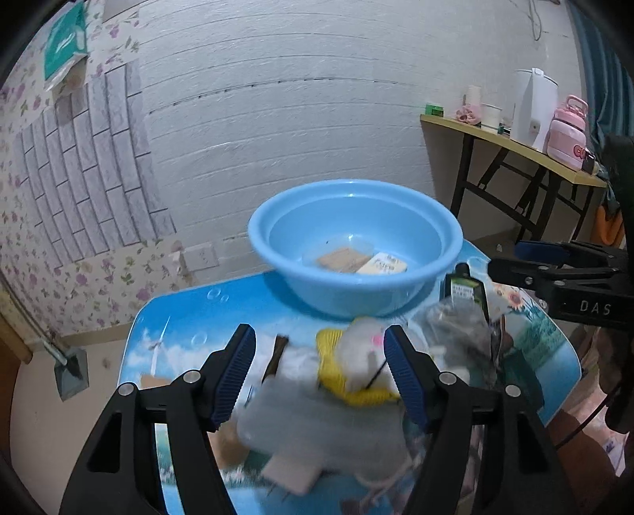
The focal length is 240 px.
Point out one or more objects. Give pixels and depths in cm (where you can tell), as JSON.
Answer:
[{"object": "yellow side table", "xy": [495, 137], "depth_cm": 43.9}, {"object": "pink lidded flask", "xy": [568, 131]}]

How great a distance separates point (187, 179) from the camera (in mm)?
607

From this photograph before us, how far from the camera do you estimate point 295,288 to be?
0.269 m

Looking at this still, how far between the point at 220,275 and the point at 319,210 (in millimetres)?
608

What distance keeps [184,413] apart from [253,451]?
0.156 meters

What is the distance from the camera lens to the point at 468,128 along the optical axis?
0.519 m

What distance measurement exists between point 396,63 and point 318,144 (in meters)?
0.392

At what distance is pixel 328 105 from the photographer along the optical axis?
60.3 cm

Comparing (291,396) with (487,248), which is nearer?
(291,396)

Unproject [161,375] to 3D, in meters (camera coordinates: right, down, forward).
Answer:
(-0.178, 0.125, 0.213)

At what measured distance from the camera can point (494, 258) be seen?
0.136 metres

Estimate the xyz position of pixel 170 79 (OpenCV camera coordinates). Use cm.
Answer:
(-39.2, -49.2, 41.3)

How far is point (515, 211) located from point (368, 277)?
2.408 feet

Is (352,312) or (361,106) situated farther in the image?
(361,106)

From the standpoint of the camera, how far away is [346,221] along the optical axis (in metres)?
0.382

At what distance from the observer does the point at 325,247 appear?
36.7 cm

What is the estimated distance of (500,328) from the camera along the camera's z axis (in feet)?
0.632

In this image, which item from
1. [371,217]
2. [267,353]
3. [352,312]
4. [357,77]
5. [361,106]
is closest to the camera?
[267,353]
